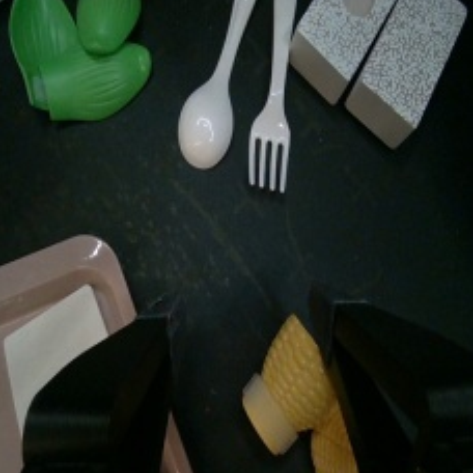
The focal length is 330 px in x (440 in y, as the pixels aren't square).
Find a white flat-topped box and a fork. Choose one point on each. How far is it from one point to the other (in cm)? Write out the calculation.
White flat-topped box: pixel (397, 84), depth ≈ 18.6 cm
Fork: pixel (270, 140), depth ≈ 19.3 cm
Difference in the image plane ≈ 7.6 cm
Depth difference = 19.3 - 18.6 = 0.7 cm
Distance = sqrt(difference in the image plane^2 + depth difference^2) = sqrt(7.6^2 + 0.7^2) = 7.6 cm
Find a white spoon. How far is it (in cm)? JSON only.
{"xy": [206, 119], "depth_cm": 18.7}
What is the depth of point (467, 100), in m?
0.213
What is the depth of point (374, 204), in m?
0.197
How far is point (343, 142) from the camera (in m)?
0.203
